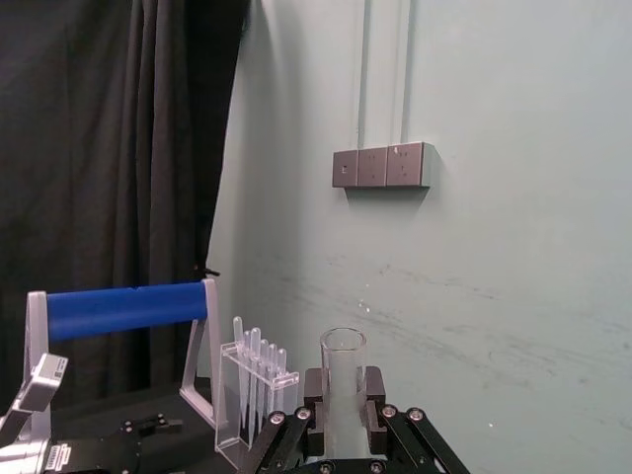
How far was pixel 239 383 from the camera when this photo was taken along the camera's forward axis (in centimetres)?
67.3

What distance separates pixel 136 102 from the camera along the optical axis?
1.075 meters

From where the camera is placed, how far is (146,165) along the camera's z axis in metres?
1.056

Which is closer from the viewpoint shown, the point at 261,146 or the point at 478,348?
the point at 478,348

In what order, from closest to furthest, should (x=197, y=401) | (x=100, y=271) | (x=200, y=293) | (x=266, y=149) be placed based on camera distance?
(x=200, y=293), (x=197, y=401), (x=100, y=271), (x=266, y=149)

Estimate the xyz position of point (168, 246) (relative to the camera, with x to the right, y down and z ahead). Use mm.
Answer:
(-394, 8, 1010)

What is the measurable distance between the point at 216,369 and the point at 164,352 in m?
0.359

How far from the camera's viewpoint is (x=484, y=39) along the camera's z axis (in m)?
0.700

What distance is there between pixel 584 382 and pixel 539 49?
531 mm

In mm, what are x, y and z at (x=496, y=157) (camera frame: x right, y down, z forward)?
(313, -152, 687)

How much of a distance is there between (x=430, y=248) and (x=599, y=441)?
0.407 meters

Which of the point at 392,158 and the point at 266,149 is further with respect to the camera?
the point at 266,149

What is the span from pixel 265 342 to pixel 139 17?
1012mm

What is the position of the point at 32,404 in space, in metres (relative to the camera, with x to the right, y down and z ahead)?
(-0.281, 0.157, 0.376)

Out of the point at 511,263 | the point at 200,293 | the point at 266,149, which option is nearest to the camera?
the point at 511,263

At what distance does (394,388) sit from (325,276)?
0.335m

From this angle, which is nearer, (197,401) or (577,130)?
(577,130)

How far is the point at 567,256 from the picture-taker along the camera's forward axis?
60.0cm

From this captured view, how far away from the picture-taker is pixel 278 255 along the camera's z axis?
1219 mm

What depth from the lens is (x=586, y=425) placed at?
0.579 m

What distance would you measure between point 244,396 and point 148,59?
904 mm

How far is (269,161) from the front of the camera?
1.264m

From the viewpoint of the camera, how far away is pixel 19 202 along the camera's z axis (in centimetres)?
107.0
